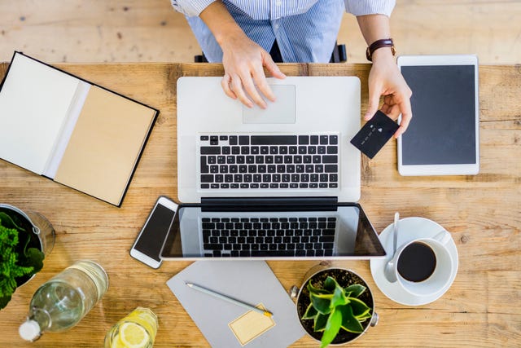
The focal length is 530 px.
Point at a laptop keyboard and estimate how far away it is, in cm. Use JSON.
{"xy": [269, 161], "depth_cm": 104.2}
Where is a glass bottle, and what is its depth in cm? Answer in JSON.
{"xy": [64, 299], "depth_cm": 97.0}
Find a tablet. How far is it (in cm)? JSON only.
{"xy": [440, 116], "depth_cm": 104.2}
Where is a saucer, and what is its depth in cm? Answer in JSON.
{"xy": [404, 237], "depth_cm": 105.0}
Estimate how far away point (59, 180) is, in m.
1.055
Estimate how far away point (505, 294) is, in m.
1.057
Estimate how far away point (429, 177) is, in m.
1.068
